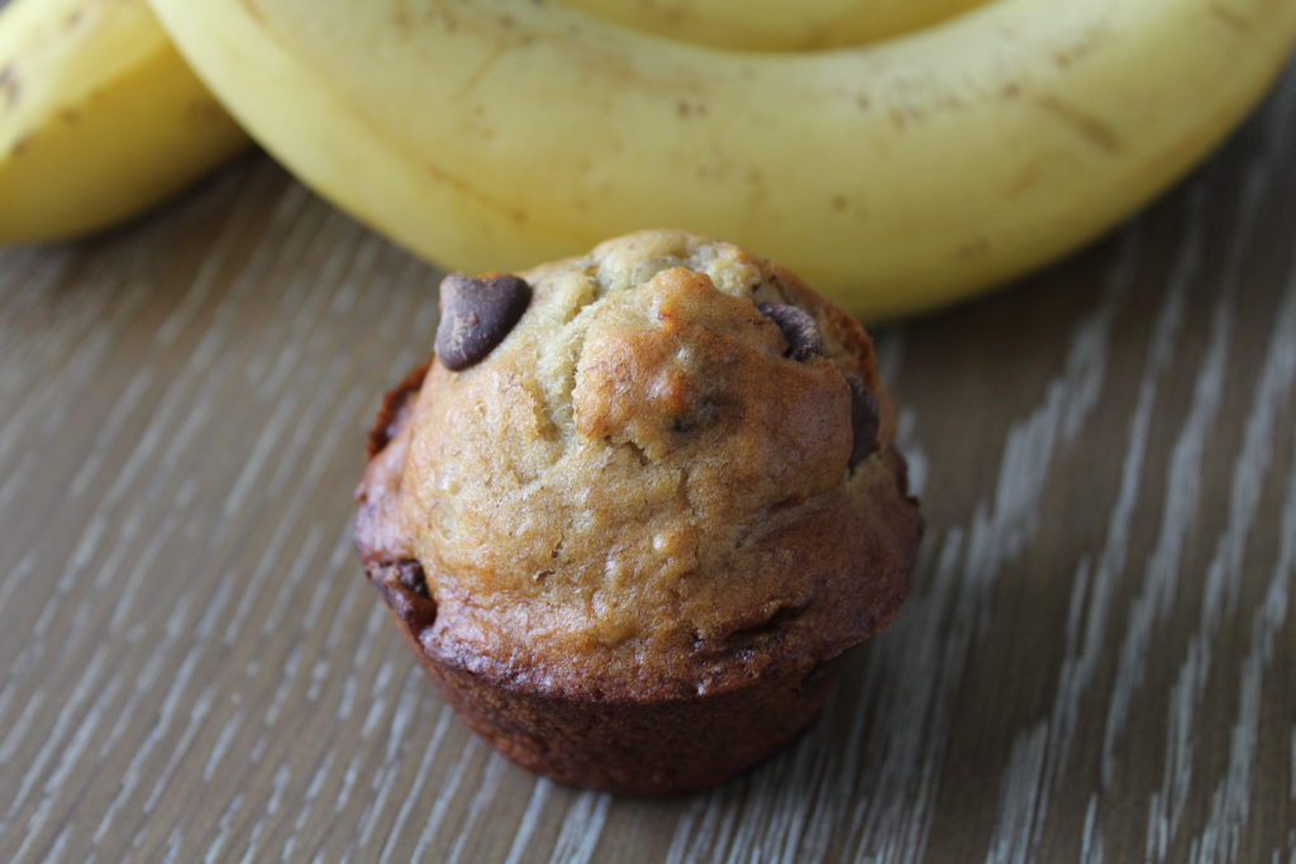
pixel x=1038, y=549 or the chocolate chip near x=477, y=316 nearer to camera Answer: The chocolate chip near x=477, y=316
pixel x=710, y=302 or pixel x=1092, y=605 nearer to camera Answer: Pixel x=710, y=302
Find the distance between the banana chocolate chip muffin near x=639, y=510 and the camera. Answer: Around 20.2 cm
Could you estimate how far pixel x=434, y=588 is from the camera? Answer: Around 21.1 cm
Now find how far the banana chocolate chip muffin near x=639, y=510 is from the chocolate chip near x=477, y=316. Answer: Around 2.7 cm
